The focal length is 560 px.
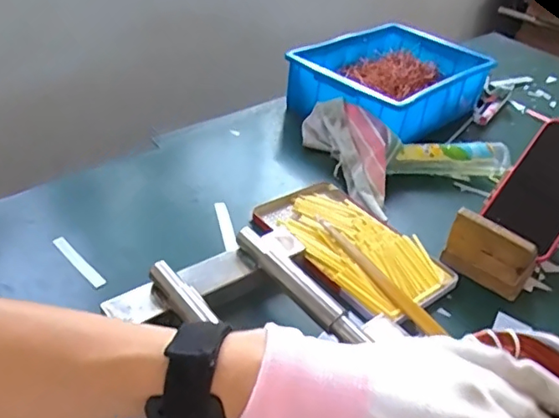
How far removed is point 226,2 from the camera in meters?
1.284

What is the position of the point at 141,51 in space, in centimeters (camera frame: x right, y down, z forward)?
(-30.7, -35.2, 124.3)

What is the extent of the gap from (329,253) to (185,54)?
89.6 cm

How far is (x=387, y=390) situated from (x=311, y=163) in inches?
19.92

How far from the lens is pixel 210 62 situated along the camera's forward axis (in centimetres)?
134.7

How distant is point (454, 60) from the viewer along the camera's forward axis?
882 mm

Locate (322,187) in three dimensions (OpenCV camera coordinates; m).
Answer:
(0.051, -0.025, 0.658)

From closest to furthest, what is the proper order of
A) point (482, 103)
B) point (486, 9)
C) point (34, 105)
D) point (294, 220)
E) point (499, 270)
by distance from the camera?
point (499, 270) → point (294, 220) → point (482, 103) → point (34, 105) → point (486, 9)

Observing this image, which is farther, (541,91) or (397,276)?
(541,91)

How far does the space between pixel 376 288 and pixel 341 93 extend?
1.049 ft

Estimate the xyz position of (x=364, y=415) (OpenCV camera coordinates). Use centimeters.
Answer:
(3.6, 8.8, 23.6)

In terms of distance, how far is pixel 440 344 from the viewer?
283mm

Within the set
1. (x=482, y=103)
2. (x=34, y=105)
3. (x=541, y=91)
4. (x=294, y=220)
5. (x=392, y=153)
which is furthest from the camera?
(x=34, y=105)

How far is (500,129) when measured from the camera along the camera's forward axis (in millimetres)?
855

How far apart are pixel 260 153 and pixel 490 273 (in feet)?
1.077

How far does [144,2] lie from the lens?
3.865 feet

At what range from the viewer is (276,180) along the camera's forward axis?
2.257ft

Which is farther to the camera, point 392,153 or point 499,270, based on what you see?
point 392,153

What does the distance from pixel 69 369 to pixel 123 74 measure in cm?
108.7

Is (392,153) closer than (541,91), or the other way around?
(392,153)

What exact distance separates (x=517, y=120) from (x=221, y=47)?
0.730 m

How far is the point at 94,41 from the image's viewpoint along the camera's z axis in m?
1.164

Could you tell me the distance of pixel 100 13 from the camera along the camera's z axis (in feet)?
3.722
